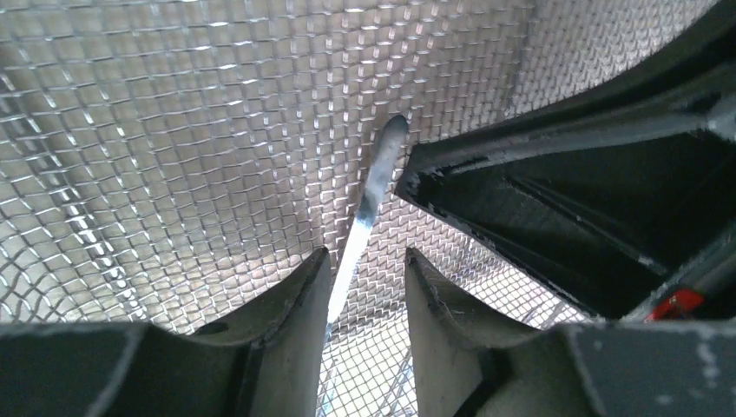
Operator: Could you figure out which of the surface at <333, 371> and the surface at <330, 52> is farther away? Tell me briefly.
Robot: The surface at <333, 371>.
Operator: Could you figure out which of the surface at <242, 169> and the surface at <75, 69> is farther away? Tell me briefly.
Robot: The surface at <242, 169>.
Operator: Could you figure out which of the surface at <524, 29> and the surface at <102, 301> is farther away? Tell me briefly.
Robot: The surface at <524, 29>.
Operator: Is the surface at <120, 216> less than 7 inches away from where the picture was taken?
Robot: yes
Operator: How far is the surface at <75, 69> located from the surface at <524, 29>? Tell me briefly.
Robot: About 5.7 inches apart.
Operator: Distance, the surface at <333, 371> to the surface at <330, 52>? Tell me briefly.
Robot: Looks like 7.2 inches.
